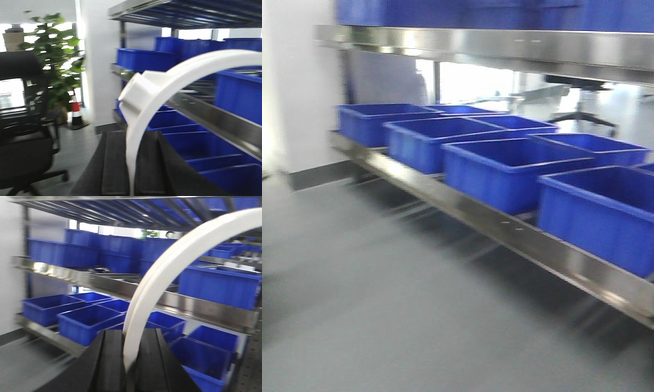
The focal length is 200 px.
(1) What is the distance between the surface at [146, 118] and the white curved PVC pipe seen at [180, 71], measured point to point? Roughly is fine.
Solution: Approx. 0.03 m
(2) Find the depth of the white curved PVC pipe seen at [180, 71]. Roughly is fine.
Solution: Approx. 0.09 m
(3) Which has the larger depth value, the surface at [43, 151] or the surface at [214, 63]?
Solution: The surface at [43, 151]
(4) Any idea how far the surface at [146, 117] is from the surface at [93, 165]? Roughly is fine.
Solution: Approx. 0.03 m
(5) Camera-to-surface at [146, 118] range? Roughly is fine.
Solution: Approx. 0.09 m
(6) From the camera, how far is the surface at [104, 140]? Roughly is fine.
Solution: Approx. 0.10 m
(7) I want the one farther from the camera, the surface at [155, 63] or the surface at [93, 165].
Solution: The surface at [155, 63]
